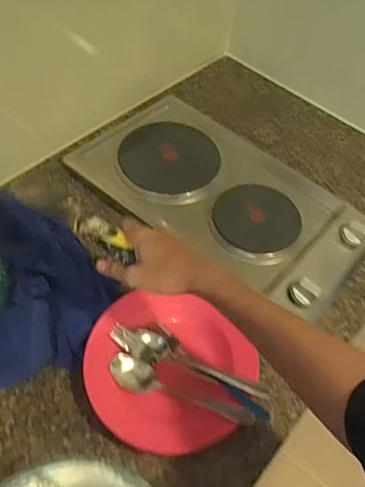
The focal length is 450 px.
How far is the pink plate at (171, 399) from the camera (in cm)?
58.2
